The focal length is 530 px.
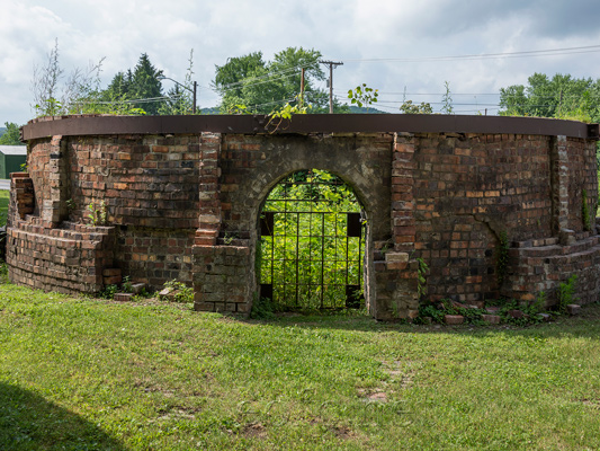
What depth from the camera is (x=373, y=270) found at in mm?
6950

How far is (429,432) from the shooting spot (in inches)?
156

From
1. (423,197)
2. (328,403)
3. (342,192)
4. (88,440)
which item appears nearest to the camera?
(88,440)

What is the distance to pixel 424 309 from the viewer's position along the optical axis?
278 inches

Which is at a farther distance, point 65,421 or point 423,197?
point 423,197

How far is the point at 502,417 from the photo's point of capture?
4.21 metres

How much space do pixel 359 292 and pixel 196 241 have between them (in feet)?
9.18

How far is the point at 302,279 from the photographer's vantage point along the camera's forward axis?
28.9 ft

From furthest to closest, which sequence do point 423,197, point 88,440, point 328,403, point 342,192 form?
point 342,192 → point 423,197 → point 328,403 → point 88,440

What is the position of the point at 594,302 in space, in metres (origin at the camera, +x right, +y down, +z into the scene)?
(4.65, 1.22, 8.29)

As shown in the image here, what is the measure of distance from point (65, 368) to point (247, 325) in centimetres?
220

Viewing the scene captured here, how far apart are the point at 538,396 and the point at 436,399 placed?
938 mm

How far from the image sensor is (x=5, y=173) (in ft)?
164

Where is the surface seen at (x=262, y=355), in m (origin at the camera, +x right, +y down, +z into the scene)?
(-0.38, 1.33, 5.43)

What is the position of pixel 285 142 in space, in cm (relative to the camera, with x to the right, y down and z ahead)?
(-19, -110, 704)

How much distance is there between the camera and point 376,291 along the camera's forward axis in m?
6.83

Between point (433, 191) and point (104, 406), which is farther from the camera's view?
point (433, 191)

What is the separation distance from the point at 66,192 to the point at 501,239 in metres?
6.52

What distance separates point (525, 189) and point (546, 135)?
92cm

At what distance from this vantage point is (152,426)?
3.99 meters

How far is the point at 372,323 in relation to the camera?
6.87 meters

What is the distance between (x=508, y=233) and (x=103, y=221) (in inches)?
230

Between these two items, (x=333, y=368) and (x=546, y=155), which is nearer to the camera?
(x=333, y=368)
